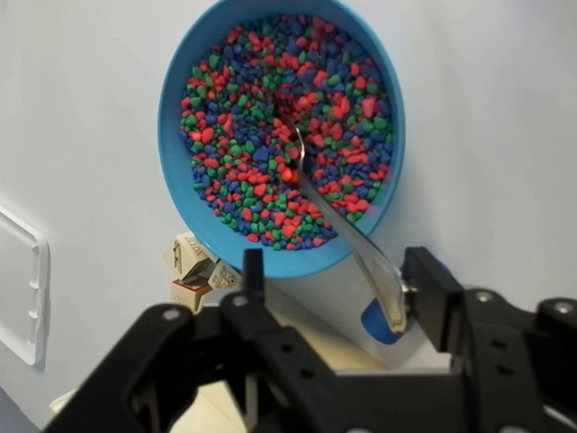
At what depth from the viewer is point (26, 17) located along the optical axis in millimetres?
484

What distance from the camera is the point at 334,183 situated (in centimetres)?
29.1

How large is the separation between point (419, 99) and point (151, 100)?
0.802 feet

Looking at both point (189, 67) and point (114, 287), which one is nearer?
point (189, 67)

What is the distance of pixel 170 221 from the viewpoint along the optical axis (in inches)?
16.70

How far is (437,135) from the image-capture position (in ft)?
0.931

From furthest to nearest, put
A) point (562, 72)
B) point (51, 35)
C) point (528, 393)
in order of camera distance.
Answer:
1. point (51, 35)
2. point (562, 72)
3. point (528, 393)

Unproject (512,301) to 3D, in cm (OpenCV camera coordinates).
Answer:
(13.6, 5.2, 28.1)

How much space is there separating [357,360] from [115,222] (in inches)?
11.66

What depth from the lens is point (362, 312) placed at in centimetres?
33.5

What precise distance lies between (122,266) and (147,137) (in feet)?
0.500

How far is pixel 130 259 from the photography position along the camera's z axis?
18.46 inches

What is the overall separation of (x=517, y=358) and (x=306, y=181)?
209mm

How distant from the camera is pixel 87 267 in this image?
1.689 ft

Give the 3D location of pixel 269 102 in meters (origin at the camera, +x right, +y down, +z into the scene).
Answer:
(-0.013, -0.077, 0.300)

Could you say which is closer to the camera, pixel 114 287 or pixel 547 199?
pixel 547 199

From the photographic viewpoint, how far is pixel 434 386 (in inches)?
3.71
